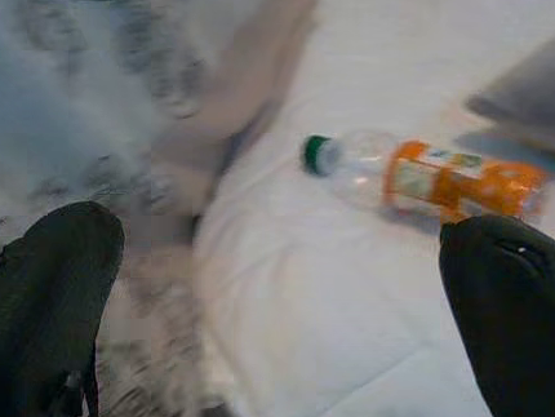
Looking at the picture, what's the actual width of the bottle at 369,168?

50 mm

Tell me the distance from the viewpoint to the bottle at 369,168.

413 mm

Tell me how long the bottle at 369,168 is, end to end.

182 mm

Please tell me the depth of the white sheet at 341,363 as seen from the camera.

313 mm

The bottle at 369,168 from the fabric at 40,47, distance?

258 mm

